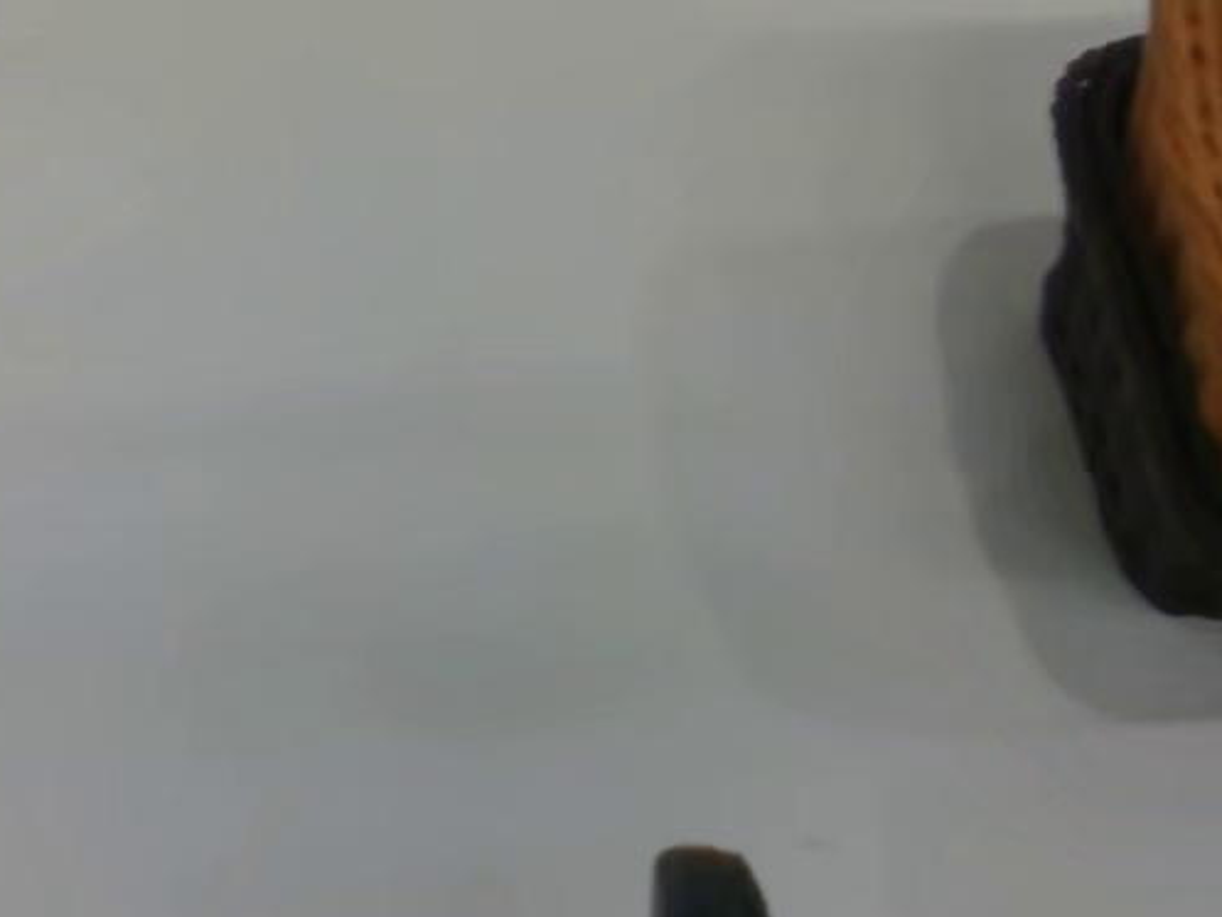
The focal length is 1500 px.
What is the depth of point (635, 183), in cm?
59.2
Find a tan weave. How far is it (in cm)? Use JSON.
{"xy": [1201, 84], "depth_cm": 41.5}
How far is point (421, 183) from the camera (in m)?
0.59
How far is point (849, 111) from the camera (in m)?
0.61
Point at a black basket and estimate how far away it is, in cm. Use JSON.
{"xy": [1183, 534], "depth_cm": 42.8}
